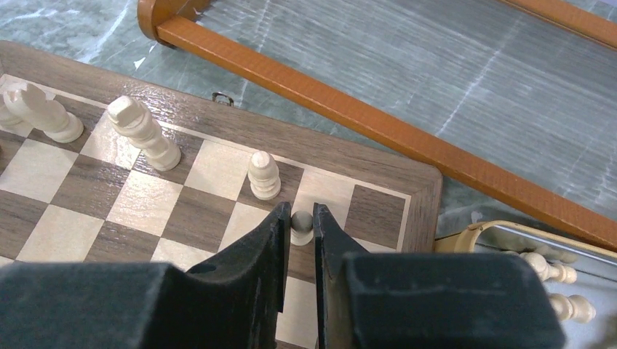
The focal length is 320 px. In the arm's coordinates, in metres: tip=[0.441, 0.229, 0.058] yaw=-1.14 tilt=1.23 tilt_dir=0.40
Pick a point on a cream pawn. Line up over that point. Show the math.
Cream pawn: pixel (302, 227)
Spot straight below the gripper: (300, 217)
Offset right in the image: about 0.000 m
Offset up in the image: about -0.004 m
Image right, in the arm's axes = (cos(yaw), sin(yaw)) = (cos(-1.14), sin(-1.14)) = (0.418, -0.909)
Image up, in the arm's axes = (-sin(yaw), cos(yaw)) = (0.909, 0.418)
Move = offset right * image right + offset up * image up = 0.000 * (0.418, -0.909) + (-0.004) * (0.909, 0.418) = (-0.004, -0.002) m
Goal = tip + move = (0.441, 0.229) + (-0.004, -0.002) = (0.437, 0.227) m
Distance to move = sqrt((-0.004)^2 + (-0.002)^2) = 0.004 m
Lined up before the move (within 0.02 m)? 0.004 < 0.02, so yes
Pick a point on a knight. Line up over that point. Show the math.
Knight: pixel (40, 113)
Spot straight below the gripper: (300, 217)
Offset right in the image: about -0.129 m
Offset up in the image: about 0.045 m
Image right, in the arm's axes = (cos(yaw), sin(yaw)) = (cos(-1.14), sin(-1.14)) = (0.418, -0.909)
Image up, in the arm's axes = (-sin(yaw), cos(yaw)) = (0.909, 0.418)
Move = offset right * image right + offset up * image up = -0.129 * (0.418, -0.909) + 0.045 * (0.909, 0.418) = (-0.013, 0.136) m
Goal = tip + move = (0.441, 0.229) + (-0.013, 0.136) = (0.428, 0.365) m
Distance to move = sqrt((-0.013)^2 + 0.136^2) = 0.137 m
Lined up before the move (within 0.02 m)? 0.137 >= 0.02, so no
